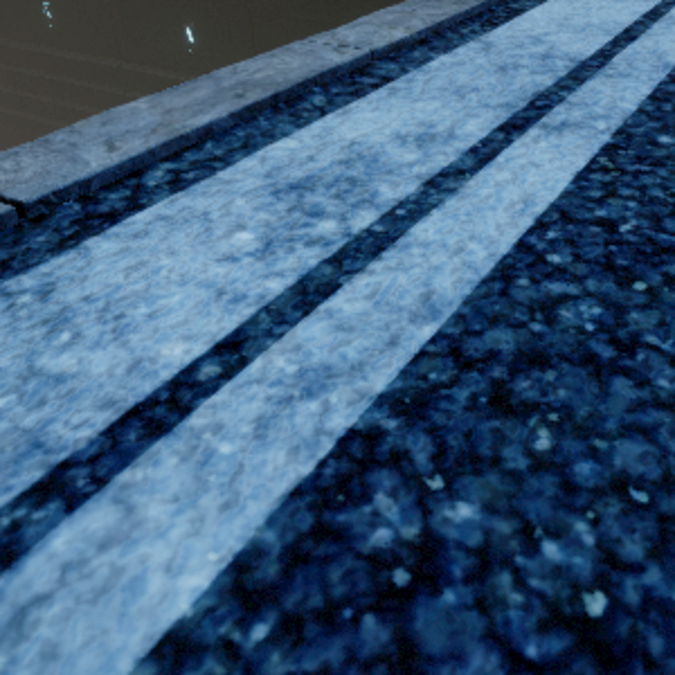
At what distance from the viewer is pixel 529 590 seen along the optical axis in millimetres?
688

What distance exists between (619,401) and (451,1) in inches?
91.5

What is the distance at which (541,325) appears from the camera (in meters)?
1.02

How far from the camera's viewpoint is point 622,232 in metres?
1.23

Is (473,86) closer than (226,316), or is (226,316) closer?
(226,316)

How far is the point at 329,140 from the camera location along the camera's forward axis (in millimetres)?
1674

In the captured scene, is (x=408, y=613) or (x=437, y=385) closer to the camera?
(x=408, y=613)

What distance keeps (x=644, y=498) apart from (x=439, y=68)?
1725mm

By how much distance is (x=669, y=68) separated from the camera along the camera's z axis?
2.01 m

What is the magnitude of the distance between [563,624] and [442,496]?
0.59ft

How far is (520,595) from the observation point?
685mm

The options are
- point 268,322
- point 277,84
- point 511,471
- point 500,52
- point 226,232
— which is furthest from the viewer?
point 500,52

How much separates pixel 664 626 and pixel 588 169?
1.03 metres

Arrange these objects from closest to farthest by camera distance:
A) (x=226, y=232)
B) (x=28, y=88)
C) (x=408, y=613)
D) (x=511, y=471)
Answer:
(x=408, y=613) → (x=511, y=471) → (x=226, y=232) → (x=28, y=88)

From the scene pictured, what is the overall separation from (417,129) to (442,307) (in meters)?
0.75

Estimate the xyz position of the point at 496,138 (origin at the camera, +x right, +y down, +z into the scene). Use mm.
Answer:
(371, -465, 1609)

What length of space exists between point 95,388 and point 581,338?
2.16 ft

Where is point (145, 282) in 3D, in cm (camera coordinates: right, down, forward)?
(-30, -9, 117)

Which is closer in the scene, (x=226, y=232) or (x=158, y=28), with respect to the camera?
(x=226, y=232)

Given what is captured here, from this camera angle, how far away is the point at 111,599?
0.71 meters

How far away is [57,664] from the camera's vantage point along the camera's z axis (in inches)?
26.1

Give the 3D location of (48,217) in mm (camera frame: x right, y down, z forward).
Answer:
(-547, -238, 1408)

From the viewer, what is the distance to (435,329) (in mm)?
1027
